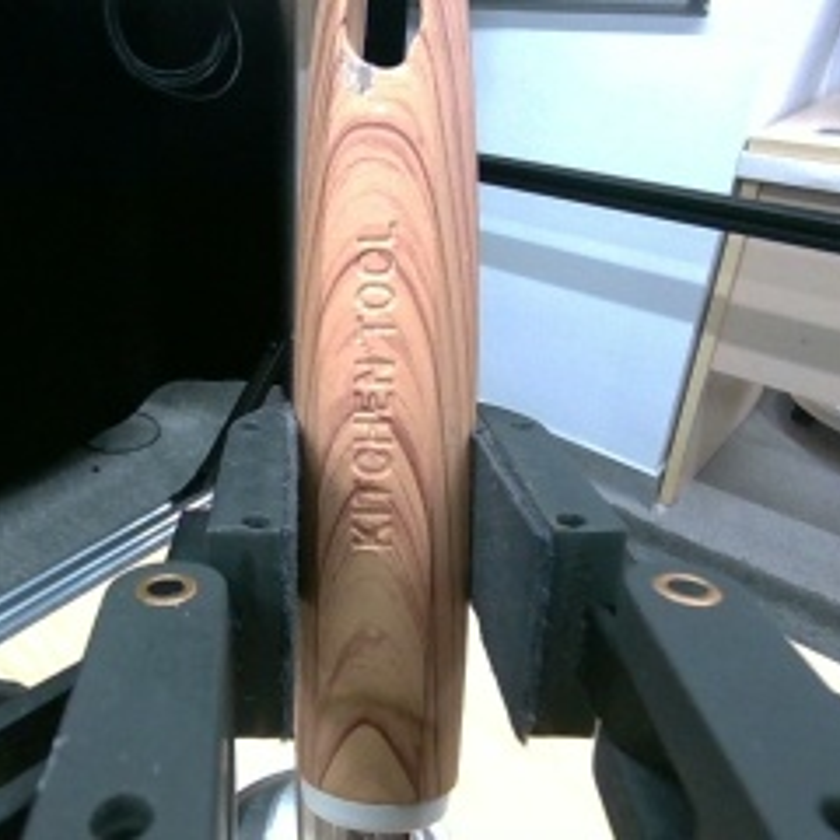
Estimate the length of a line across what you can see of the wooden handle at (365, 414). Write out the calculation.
Actual size ≈ 2.2 cm
Endpoints: (299, 414), (474, 414)
Size in the image = 474 - 299 = 175 px
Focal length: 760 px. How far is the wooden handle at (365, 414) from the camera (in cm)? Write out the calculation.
Distance = focal length * actual size / size in the image = 760 * 2.2 / 175 = 9.6 cm
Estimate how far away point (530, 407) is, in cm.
166.8
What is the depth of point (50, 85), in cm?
131.5
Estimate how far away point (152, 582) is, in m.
0.07
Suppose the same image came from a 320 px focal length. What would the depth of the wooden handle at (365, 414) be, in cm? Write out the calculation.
Distance = focal length * actual size / size in the image = 320 * 2.2 / 175 = 4.0 cm
